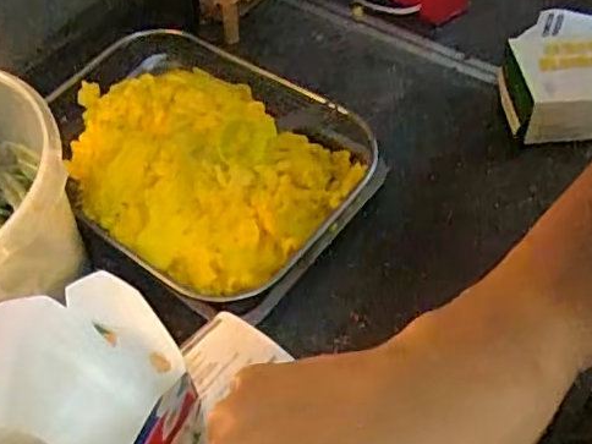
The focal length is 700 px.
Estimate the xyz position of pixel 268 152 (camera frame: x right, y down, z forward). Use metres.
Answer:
(-0.031, -0.073, 0.747)

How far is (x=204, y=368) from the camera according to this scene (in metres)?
0.523

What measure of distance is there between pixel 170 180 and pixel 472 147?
0.342m

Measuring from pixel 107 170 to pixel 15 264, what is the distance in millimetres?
196

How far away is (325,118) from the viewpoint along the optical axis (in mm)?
752

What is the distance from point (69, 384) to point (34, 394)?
0.075 ft

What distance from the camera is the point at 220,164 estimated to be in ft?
2.407

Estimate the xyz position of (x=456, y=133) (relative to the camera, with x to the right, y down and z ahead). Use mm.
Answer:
(179, -99, 821)

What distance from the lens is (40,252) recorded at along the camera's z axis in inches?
22.89

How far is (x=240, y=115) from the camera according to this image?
0.773m

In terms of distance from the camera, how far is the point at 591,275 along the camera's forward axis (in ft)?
0.917

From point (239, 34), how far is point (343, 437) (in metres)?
0.770

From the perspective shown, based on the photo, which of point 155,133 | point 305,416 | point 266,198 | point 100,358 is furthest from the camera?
point 155,133

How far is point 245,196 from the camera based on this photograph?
27.96 inches

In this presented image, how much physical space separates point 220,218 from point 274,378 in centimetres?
44.8

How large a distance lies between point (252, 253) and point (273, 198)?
63 mm

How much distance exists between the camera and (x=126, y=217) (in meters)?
0.704

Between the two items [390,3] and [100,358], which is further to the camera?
[390,3]

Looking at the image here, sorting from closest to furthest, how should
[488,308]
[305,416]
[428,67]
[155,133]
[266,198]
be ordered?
[305,416]
[488,308]
[266,198]
[155,133]
[428,67]

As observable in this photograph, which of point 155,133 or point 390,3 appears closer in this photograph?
point 155,133

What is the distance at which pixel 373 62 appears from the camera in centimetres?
91.0

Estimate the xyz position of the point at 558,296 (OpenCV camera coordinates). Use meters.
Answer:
(0.096, 0.028, 0.270)

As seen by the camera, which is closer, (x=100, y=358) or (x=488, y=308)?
(x=488, y=308)
